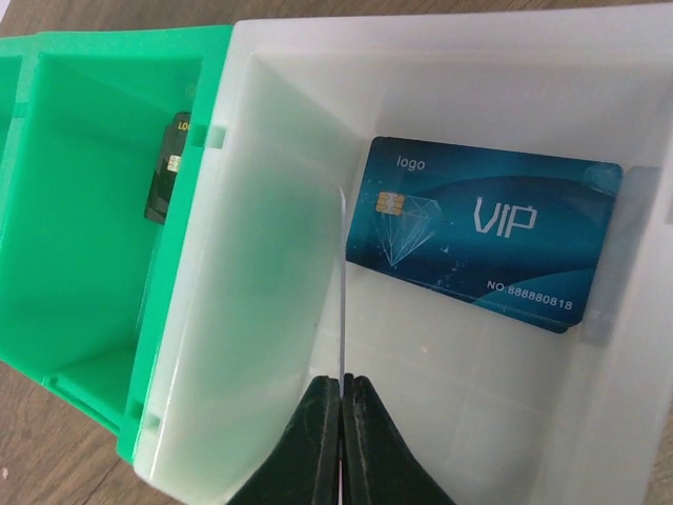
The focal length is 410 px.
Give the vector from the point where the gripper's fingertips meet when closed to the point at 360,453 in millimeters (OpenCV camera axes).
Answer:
(2, -3, -31)

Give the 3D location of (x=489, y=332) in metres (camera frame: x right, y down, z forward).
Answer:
(0.058, 0.030, 0.152)

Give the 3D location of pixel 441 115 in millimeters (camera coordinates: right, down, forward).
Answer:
(33, -43, 128)

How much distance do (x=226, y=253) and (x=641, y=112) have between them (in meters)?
0.11

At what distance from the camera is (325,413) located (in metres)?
0.07

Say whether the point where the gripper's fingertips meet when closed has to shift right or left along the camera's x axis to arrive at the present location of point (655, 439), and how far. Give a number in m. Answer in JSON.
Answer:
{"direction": "right", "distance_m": 0.052}

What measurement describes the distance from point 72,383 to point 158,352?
0.379 ft

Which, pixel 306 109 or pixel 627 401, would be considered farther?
pixel 306 109

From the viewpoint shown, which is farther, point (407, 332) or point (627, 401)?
point (407, 332)

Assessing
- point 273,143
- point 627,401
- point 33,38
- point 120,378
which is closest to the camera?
point 627,401

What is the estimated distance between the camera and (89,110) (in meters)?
0.20

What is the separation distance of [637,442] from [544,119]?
0.262 ft

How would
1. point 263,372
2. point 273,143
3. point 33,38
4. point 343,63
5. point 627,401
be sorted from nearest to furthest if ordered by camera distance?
1. point 627,401
2. point 343,63
3. point 273,143
4. point 263,372
5. point 33,38

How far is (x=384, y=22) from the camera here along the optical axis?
9.8cm

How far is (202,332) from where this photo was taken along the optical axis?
12.7 centimetres

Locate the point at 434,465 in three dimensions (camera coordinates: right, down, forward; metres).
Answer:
(0.039, 0.083, 0.159)

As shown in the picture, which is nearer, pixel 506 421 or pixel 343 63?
pixel 343 63

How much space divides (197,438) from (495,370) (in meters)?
0.11

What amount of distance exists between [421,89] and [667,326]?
7.9 cm

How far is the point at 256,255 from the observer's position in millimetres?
138

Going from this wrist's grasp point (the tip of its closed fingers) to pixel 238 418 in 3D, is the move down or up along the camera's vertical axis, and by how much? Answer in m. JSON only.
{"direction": "down", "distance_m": 0.027}

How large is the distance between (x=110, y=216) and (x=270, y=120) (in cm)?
13.6

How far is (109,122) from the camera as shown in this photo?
20.4cm

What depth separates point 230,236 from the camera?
0.13m

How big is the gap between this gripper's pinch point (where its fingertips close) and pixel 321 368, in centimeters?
9.1

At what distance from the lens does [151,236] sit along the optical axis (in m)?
0.24

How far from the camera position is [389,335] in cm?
17.1
